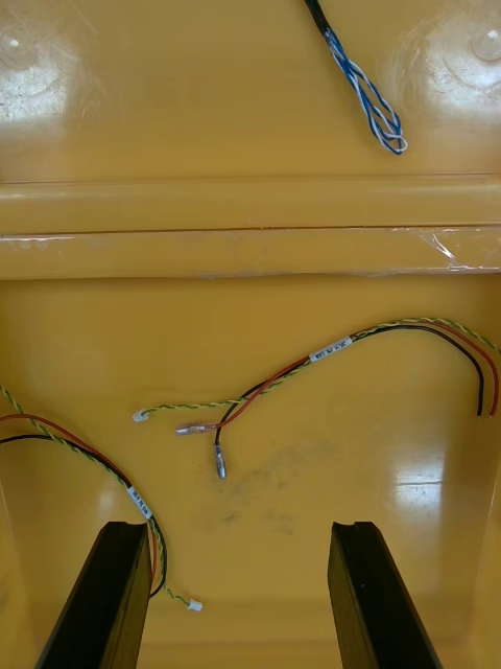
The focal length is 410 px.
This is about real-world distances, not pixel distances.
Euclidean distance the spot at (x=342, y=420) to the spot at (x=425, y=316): 3 inches
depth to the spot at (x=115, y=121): 7 inches
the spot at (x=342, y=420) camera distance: 9 inches
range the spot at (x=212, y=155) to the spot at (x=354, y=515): 9 inches
